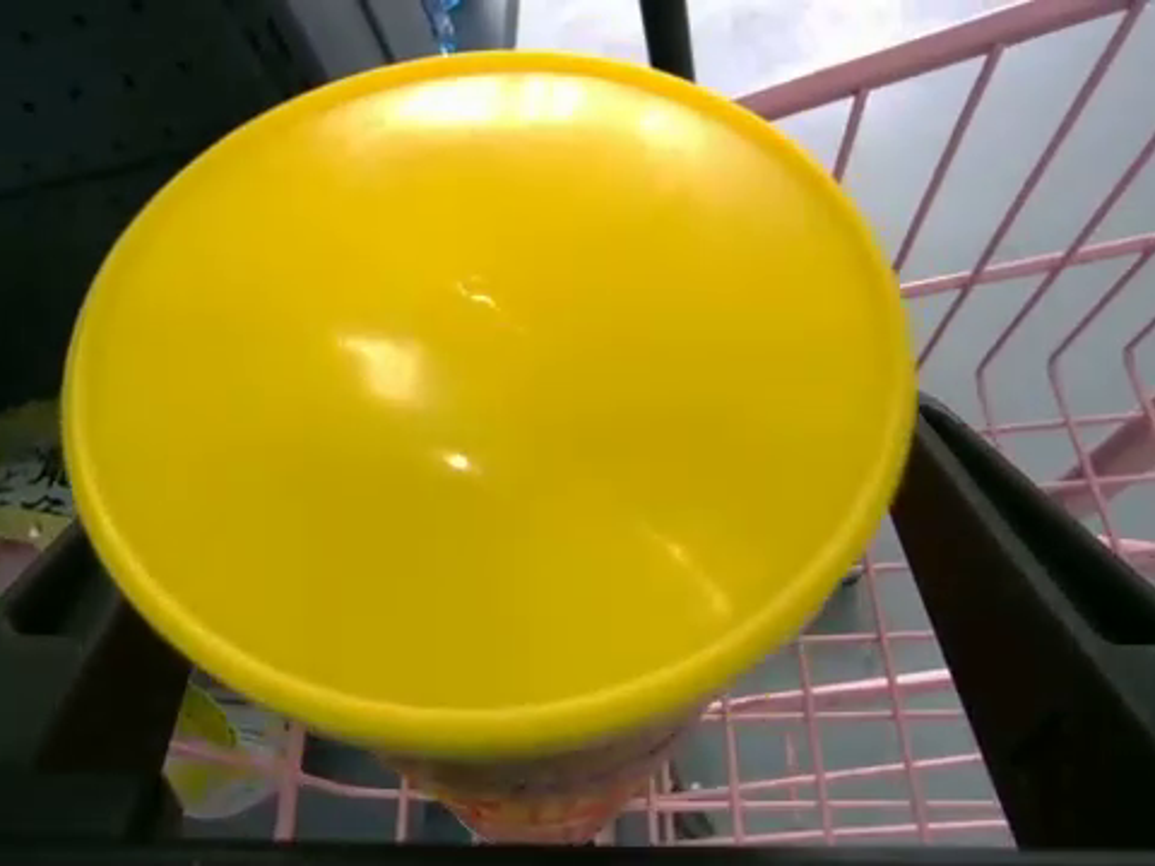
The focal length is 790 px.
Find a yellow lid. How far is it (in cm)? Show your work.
Location: (487, 417)
Endpoints: (72, 480), (903, 329)
Span in pixels = sqrt((903 - 72)^2 + (480 - 329)^2) = 845 px
True span ≈ 7.0 cm
Distance = focal length * true span / span in pixels = 790 * 7.0 / 845 = 6.5 cm
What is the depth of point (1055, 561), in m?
0.09
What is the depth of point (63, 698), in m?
0.07
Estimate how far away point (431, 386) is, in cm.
7.1
